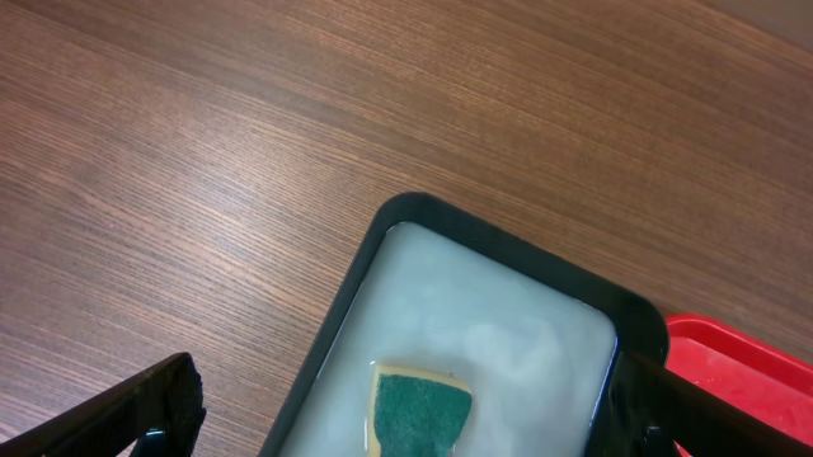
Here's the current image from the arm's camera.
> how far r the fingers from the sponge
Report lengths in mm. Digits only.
141
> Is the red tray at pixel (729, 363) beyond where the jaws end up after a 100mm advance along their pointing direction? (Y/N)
Y.
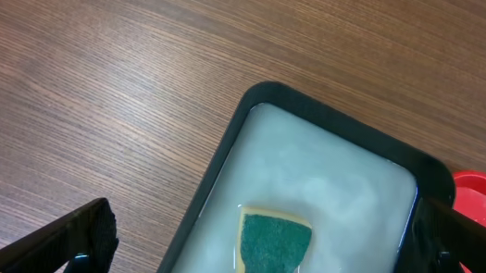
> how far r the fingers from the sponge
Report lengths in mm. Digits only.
141
